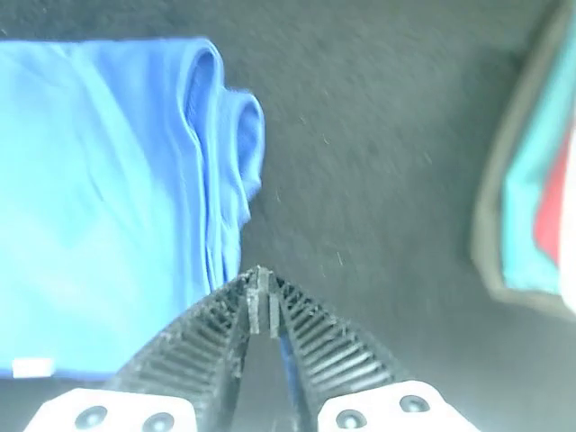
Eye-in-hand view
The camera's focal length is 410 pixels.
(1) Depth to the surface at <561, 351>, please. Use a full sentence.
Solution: The surface at <561, 351> sits 22.0 centimeters from the camera.
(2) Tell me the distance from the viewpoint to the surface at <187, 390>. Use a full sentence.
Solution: The surface at <187, 390> lies at roughly 8.0 centimeters from the camera.
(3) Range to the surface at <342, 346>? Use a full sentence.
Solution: The photo places the surface at <342, 346> at a depth of 9.2 centimeters.
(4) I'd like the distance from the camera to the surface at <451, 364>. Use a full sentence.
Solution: Judging by eye, the surface at <451, 364> is 22.2 centimeters from the camera.
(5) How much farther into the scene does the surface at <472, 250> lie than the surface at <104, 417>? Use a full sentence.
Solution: The depth of the surface at <472, 250> minus the depth of the surface at <104, 417> comes out to 14.4 centimeters.
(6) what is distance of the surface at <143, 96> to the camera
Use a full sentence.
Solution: The z-distance from the camera to the surface at <143, 96> is 20.7 centimeters.
